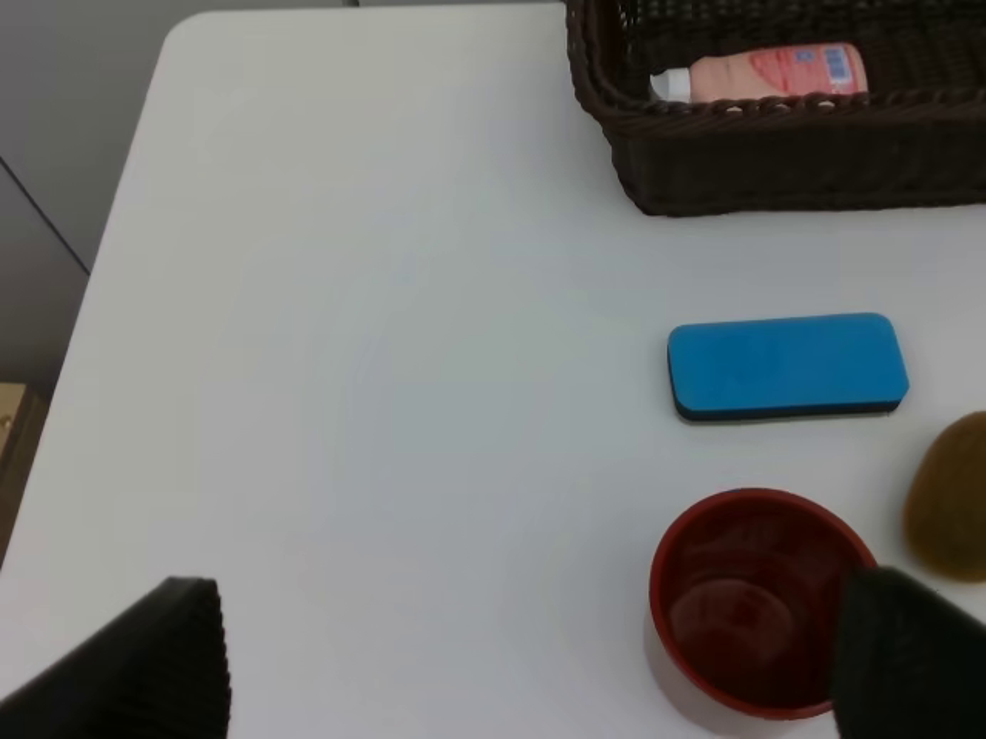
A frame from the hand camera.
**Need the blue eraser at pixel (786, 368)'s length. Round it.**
About 0.11 m, I think.

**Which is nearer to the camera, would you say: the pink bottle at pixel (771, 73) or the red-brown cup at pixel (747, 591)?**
The red-brown cup, by the look of it.

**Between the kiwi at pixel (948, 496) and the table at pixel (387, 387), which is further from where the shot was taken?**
It's the table.

